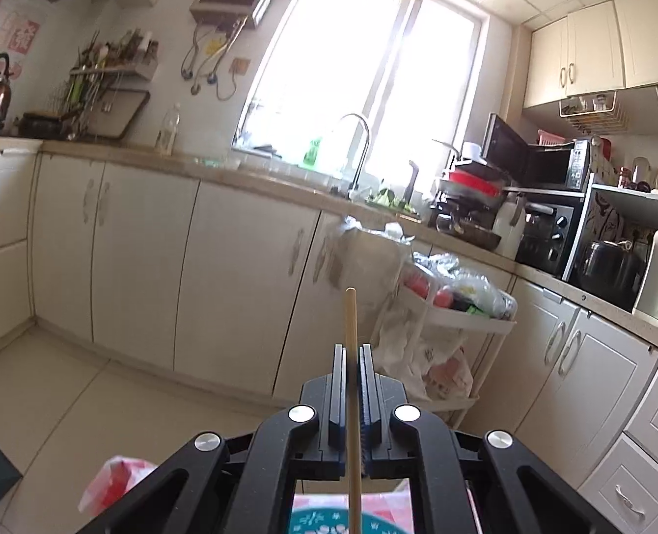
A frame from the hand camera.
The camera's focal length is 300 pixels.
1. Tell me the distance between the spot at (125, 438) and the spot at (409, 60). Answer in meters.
2.09
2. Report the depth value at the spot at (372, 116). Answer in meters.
1.41
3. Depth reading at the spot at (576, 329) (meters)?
0.65
